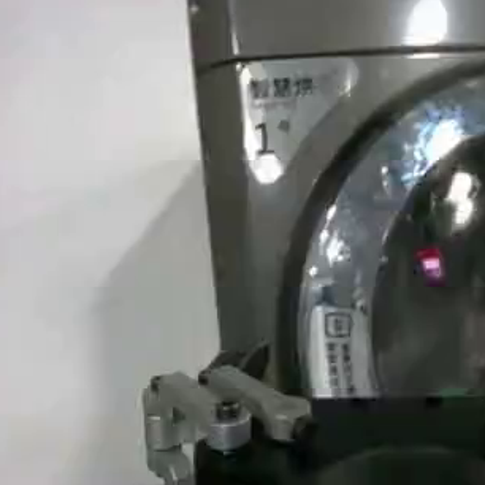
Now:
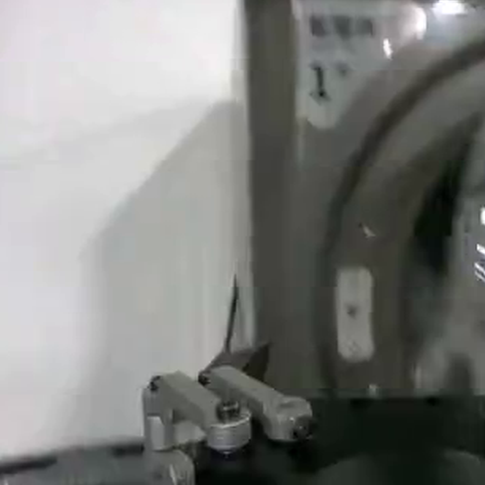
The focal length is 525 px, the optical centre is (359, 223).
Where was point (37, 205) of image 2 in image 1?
[36, 272]
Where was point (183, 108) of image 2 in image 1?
[169, 165]
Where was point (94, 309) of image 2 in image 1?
[98, 368]
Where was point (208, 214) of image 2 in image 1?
[201, 264]
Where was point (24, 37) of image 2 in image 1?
[14, 114]
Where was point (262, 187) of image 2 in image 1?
[222, 243]
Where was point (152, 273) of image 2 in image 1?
[152, 327]
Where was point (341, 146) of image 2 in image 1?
[291, 198]
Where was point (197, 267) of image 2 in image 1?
[194, 316]
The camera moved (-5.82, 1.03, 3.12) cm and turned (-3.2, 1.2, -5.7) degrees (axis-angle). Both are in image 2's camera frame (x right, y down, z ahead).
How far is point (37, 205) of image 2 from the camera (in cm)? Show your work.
Match in image 1: (36, 272)
Lens distortion: small
Without the rotation = (36, 272) rotated by (3.2, -1.2, 5.7) degrees = (19, 210)
Disparity in x = 19 - 37 = -18 px
Pixels from centre = 19 - 359 = -340 px
Depth = (focal length * move right - pixels from centre * move ahead) / disparity = (525 * (-5.82) - (-340) * 3.12) / (-18) = (-3055.5 - (-1060.8)) / (-18) = -1994.7 / (-18) = 110.8 cm
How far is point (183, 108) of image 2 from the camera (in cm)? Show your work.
Match in image 1: (169, 165)
Lens distortion: small
Without the rotation = (169, 165) rotated by (3.2, -1.2, 5.7) degrees = (163, 115)
Disparity in x = 163 - 183 = -20 px
Pixels from centre = 163 - 359 = -196 px
Depth = (focal length * move right - pixels from centre * move ahead) / disparity = (525 * (-5.82) - (-196) * 3.12) / (-20) = (-3055.5 - (-611.52)) / (-20) = -2443.98 / (-20) = 122.2 cm
